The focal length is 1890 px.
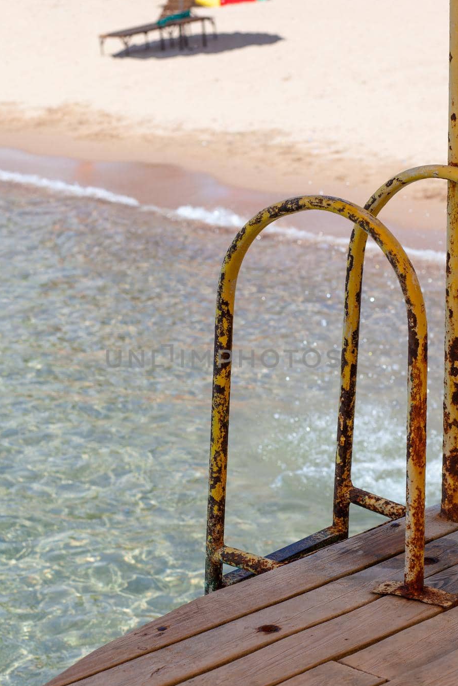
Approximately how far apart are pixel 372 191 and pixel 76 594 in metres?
13.5

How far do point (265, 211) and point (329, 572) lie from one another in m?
0.90

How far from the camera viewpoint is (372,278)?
53.5 feet

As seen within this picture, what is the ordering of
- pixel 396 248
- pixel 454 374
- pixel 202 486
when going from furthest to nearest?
pixel 202 486 > pixel 454 374 > pixel 396 248

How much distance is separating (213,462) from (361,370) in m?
7.49

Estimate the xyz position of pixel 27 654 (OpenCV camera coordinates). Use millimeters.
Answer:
(-779, 1208, 7321)

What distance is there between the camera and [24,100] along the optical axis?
32953mm

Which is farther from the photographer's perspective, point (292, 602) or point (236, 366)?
point (236, 366)

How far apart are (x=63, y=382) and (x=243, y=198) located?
9945mm

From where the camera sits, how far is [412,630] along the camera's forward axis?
4.06 meters

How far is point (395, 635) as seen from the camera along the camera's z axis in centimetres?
403

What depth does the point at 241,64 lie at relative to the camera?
106 ft

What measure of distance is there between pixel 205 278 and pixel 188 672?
1271 centimetres

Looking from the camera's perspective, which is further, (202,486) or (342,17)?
(342,17)

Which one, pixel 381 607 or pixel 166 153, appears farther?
pixel 166 153

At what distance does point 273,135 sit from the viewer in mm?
25835

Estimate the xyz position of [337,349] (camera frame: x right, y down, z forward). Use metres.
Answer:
(0.75, 0.05, 13.18)

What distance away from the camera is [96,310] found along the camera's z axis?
1486 centimetres

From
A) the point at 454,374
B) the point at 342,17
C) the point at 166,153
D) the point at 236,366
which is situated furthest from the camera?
the point at 342,17

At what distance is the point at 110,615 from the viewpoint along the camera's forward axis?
25.3 ft

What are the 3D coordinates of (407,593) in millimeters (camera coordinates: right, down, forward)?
(408, 574, 4330)

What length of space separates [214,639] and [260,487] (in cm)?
556

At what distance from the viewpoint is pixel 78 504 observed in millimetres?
9289
